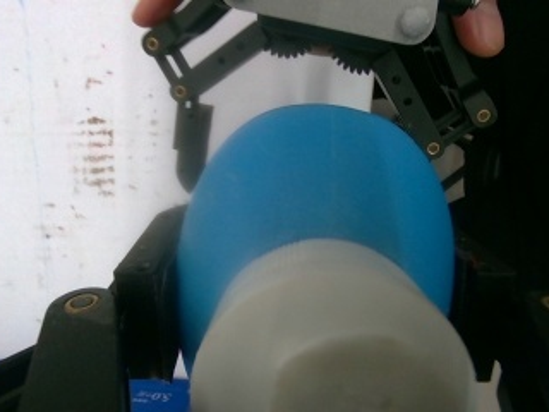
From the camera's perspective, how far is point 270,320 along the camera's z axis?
5.4 cm

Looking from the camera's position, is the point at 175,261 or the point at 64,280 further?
the point at 64,280

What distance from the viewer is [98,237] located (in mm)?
339

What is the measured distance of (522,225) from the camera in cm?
41.7

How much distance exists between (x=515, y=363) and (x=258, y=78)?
28.1 centimetres

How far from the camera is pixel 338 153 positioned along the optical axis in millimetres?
82

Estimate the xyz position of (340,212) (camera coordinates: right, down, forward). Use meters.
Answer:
(0.013, 0.001, 0.076)

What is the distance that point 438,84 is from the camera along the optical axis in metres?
0.169

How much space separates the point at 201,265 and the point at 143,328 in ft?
0.058

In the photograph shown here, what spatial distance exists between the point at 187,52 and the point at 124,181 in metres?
0.124

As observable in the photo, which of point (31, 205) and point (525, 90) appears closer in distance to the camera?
point (31, 205)

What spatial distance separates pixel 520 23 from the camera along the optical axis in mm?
362

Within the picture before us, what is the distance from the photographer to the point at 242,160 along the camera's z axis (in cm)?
8.3

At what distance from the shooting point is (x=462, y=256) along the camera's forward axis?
8.6 cm

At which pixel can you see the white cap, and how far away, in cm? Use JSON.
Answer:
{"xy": [331, 335], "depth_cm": 5.0}

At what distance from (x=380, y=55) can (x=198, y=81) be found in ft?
0.283

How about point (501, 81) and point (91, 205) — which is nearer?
point (91, 205)

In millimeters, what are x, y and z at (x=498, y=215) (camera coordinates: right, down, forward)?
(258, 11, 439)
